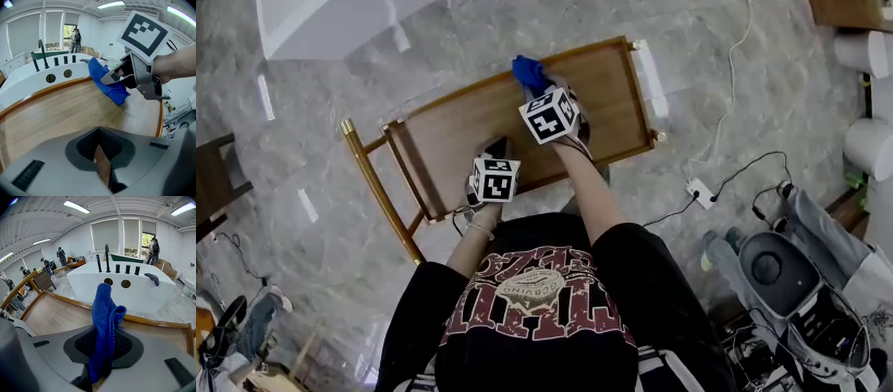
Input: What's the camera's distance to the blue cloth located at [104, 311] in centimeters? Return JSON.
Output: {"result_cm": 9.3}
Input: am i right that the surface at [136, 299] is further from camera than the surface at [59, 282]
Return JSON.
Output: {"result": false}
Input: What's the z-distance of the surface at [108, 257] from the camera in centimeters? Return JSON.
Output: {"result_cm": 53.3}
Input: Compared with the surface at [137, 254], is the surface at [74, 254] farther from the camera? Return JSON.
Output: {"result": true}
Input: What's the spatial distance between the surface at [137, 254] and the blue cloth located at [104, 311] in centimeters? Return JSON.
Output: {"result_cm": 383.5}
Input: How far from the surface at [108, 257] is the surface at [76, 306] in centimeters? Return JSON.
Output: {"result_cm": 57.4}
